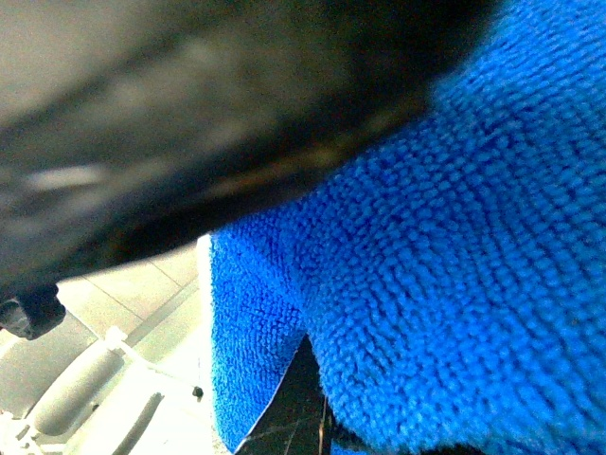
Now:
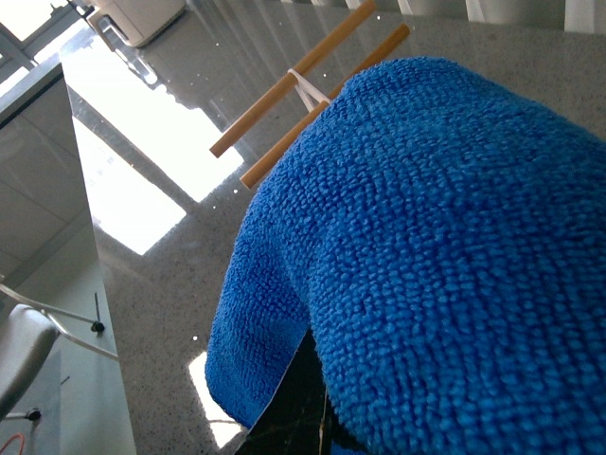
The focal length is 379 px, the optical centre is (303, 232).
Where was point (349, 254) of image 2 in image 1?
moved
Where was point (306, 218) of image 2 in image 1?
moved
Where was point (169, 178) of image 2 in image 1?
hidden
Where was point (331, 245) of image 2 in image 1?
moved
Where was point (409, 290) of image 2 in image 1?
moved
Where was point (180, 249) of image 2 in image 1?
hidden
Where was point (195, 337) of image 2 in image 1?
hidden
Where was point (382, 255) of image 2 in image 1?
moved
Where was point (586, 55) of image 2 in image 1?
out of view
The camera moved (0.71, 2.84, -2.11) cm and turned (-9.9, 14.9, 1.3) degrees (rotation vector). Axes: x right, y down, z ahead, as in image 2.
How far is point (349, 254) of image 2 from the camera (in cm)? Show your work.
Same point in image 1: it moved, so can't triangulate
Depth by eye ~ 6.6 cm
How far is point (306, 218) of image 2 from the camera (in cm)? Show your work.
Same point in image 1: it moved, so can't triangulate
Depth by eye ~ 7.7 cm
